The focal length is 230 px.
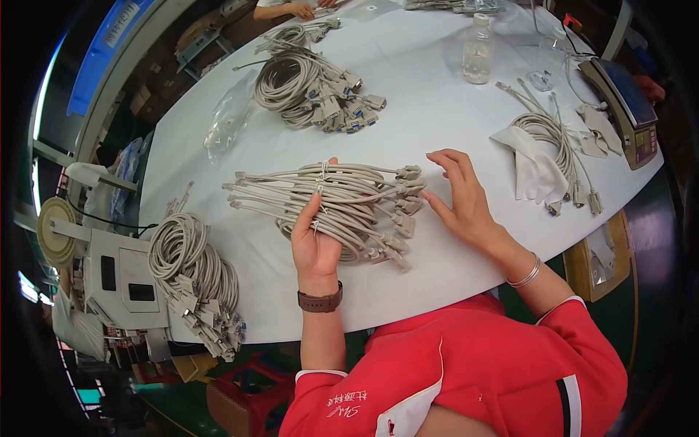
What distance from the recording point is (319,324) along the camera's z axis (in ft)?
0.991

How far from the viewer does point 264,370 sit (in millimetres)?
857

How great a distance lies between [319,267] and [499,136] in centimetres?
38.4

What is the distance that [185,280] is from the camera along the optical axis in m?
0.311

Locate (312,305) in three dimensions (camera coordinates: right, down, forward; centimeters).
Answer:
(-6.4, 12.4, 29.3)

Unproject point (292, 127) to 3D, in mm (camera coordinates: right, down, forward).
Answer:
(-155, -211, 488)

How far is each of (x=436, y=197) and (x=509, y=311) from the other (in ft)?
1.231

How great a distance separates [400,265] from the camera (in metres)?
0.337

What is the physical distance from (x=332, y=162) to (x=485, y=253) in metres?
0.254

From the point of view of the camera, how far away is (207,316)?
33.3 centimetres

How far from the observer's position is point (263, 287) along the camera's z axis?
0.437 metres

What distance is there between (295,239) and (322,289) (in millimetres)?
83

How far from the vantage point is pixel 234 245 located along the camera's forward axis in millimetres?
473

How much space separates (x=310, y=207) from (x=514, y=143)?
1.198 ft

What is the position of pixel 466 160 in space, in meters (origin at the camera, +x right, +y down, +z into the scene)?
(0.152, -0.079, 0.280)

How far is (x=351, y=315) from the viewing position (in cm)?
37.2

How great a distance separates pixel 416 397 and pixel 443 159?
280 mm

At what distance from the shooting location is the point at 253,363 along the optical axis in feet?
2.983
